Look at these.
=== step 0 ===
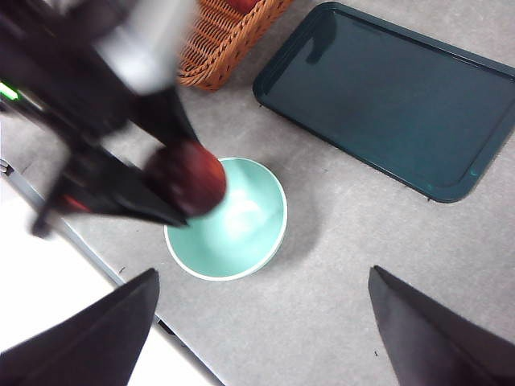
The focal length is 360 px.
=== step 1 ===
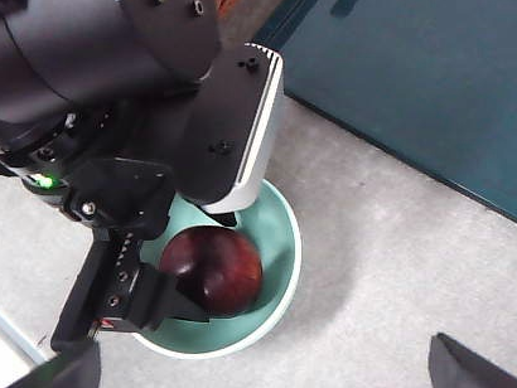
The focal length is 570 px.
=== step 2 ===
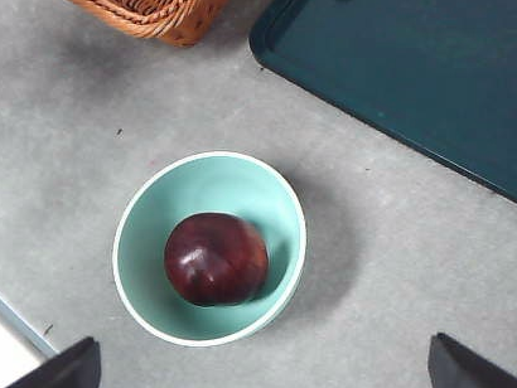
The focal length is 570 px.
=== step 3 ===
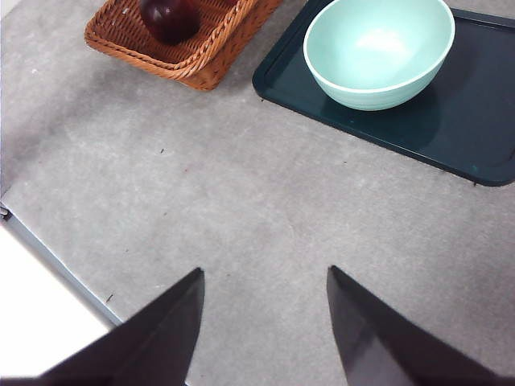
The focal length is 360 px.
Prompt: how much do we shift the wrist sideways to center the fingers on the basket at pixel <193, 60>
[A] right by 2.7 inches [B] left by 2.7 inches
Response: B

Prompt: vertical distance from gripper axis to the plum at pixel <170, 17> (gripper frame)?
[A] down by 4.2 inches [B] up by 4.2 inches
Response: B

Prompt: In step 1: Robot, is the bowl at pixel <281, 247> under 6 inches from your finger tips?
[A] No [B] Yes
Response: A

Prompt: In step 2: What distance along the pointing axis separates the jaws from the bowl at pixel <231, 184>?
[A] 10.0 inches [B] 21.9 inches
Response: A

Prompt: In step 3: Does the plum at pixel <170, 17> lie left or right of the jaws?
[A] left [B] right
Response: A

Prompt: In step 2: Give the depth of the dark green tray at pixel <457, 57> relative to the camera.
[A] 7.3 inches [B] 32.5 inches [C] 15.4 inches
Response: C

